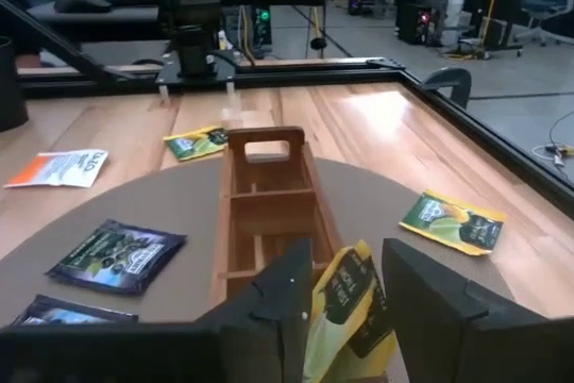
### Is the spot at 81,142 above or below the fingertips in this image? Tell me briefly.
The spot at 81,142 appears above the fingertips in the image.

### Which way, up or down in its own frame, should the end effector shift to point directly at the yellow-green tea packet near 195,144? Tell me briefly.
Shift down.

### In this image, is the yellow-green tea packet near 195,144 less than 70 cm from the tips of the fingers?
Yes.

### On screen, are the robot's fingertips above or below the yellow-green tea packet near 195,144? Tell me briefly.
In the camera image, the robot's fingertips are below the yellow-green tea packet near 195,144.

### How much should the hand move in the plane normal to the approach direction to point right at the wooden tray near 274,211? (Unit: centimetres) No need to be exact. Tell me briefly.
Move 5 cm left and 5 cm down.

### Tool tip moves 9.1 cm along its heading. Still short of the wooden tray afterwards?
Yes.

